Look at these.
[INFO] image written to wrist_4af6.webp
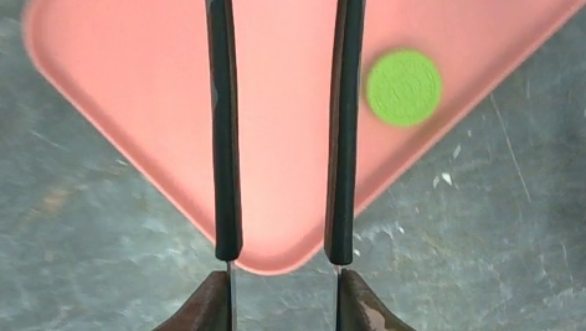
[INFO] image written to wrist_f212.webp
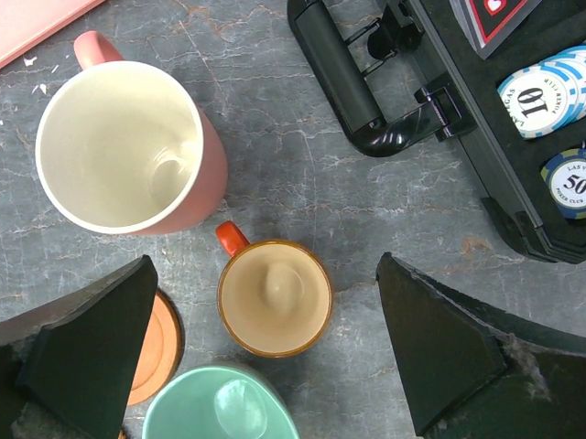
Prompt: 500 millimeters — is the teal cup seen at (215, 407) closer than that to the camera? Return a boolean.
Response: True

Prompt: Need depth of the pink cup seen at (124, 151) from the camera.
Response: 241 millimeters

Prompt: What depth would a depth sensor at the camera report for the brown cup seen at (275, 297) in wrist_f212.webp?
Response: 268 millimeters

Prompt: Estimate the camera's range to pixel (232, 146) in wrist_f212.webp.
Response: 281 millimeters

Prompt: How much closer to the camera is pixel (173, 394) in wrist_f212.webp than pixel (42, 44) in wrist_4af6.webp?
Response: 105 millimeters

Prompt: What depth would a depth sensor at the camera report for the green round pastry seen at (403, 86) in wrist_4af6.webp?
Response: 317 millimeters

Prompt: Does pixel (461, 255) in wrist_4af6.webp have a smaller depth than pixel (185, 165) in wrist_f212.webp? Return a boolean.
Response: False

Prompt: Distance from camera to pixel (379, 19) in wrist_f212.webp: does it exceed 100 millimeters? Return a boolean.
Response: True

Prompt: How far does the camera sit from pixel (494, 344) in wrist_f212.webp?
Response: 75 millimeters

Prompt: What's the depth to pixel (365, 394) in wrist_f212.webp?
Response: 267 millimeters

